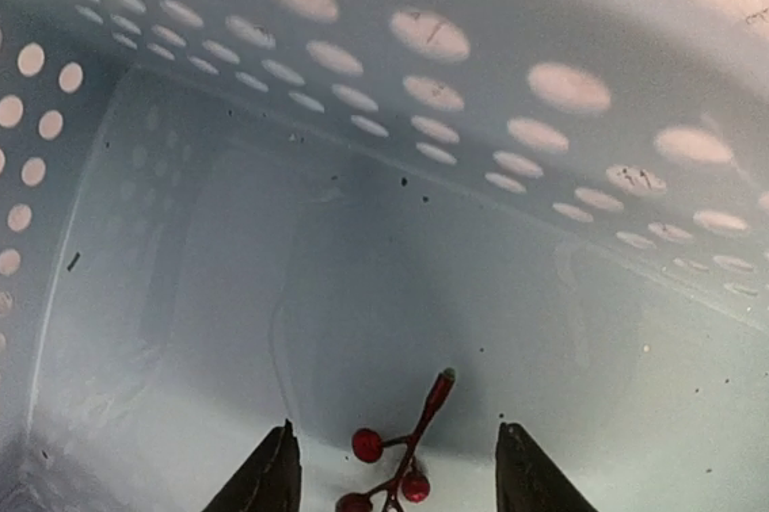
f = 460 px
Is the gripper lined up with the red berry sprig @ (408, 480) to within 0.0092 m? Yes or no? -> no
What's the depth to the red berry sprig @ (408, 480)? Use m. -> 0.106
